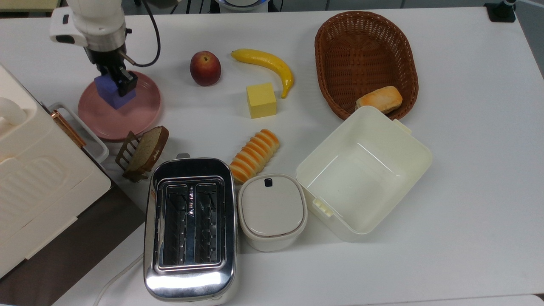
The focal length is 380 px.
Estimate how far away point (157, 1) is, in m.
0.662
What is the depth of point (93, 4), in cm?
59.6
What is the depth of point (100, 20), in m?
0.630
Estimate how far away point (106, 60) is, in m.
0.732
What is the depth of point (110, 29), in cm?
66.0
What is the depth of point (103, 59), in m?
0.729
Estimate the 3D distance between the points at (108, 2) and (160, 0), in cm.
8.8
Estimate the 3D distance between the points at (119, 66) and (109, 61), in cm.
3.1
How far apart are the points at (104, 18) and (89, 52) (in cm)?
11.9
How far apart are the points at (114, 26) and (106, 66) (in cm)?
11.2
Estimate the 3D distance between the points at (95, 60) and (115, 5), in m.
0.151
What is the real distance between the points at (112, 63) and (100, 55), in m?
0.033
